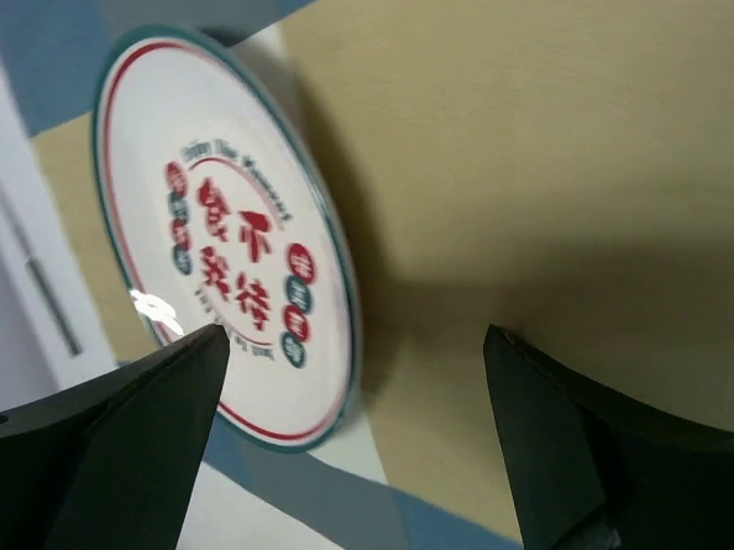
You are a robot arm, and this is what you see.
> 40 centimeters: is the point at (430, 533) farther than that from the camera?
no
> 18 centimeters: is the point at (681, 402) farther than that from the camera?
no
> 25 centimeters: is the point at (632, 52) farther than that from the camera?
no
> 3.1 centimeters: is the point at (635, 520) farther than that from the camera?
yes
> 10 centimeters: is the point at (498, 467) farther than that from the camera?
yes
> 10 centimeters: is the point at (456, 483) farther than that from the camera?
yes
